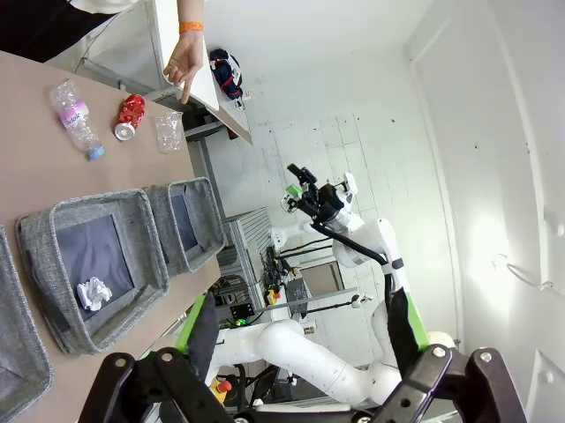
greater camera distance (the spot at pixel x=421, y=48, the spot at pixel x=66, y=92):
the spot at pixel x=421, y=48
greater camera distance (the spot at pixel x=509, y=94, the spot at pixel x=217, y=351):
the spot at pixel x=509, y=94
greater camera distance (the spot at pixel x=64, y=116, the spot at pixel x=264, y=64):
the spot at pixel x=264, y=64
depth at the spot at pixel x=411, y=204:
3.39 m
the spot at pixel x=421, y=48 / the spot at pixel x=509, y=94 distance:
1.47 m
